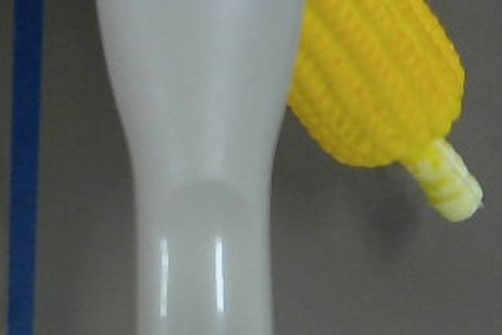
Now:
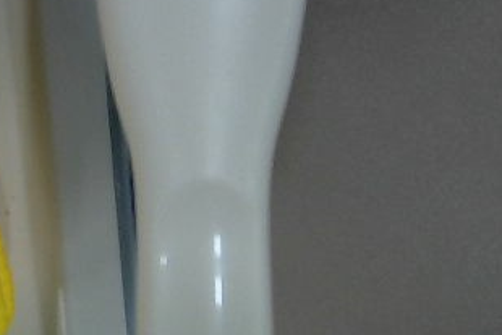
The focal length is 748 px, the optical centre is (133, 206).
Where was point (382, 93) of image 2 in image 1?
hidden
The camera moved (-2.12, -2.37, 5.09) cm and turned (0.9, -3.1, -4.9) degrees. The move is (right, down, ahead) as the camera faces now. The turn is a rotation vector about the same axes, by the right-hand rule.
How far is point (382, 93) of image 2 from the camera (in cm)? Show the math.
In image 1: hidden, so can't triangulate
Estimated depth ≈ 20.4 cm
